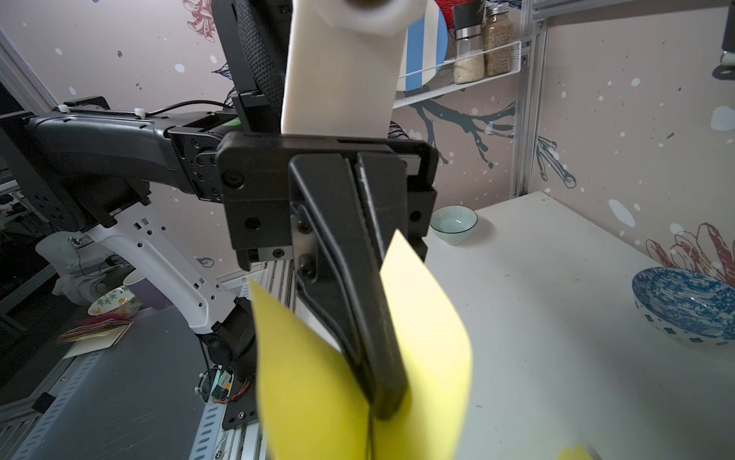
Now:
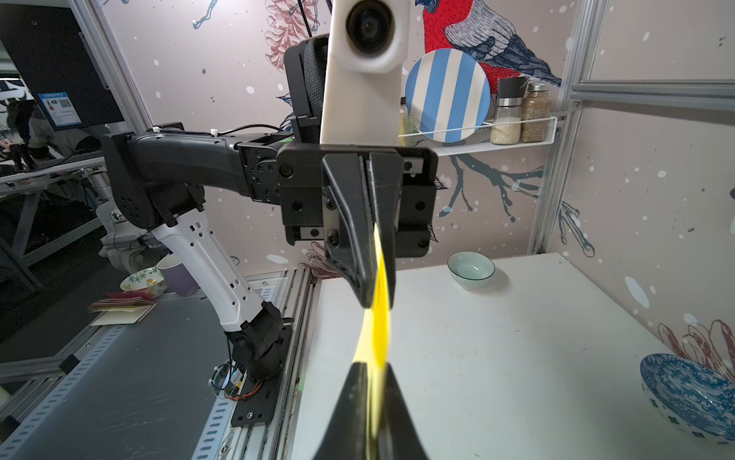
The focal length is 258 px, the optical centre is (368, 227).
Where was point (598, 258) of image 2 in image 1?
[580, 187]
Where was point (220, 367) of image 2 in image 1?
[205, 373]
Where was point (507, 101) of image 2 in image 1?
[465, 32]
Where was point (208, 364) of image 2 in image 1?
[192, 371]
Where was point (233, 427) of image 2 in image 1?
[225, 430]
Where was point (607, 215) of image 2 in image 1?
[584, 140]
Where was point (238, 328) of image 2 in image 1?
[209, 330]
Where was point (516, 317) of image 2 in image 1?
[505, 262]
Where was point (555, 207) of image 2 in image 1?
[531, 144]
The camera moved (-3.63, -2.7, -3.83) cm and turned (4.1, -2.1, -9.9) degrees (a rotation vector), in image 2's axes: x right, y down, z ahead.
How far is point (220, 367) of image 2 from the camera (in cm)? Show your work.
Same point in image 1: (205, 373)
Lens distortion: small, but non-square pixels can throw off triangulation
Depth by eye ≈ 54.3 cm
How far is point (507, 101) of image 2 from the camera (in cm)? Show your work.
Same point in image 1: (465, 32)
Lens distortion: small, but non-square pixels can throw off triangulation
Depth by eye ≈ 56.6 cm
